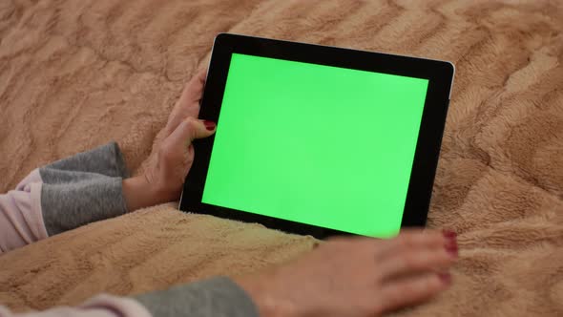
What's the actual width across the tablet near <319, 137>?
A) 52 centimeters
B) 24 centimeters
C) 110 centimeters
Answer: B)
Depth reading at the tablet near <319, 137>?
A) 160 centimeters
B) 306 centimeters
C) 83 centimeters
D) 44 centimeters
Answer: C)
